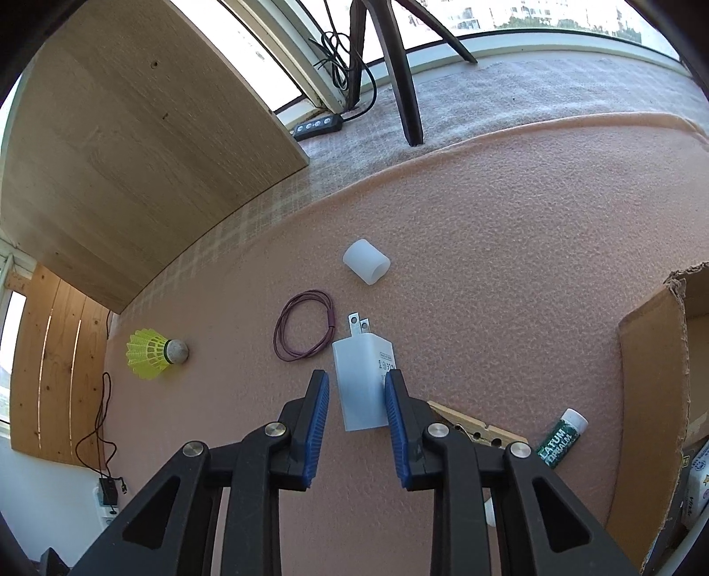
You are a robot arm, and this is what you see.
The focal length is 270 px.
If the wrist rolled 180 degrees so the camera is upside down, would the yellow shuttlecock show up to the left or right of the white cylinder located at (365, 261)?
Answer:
right
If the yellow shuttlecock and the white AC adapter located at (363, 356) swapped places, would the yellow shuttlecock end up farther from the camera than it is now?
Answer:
no
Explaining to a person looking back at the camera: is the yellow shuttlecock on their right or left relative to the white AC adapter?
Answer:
right
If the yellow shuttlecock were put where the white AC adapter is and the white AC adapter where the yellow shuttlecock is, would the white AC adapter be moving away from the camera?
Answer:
yes
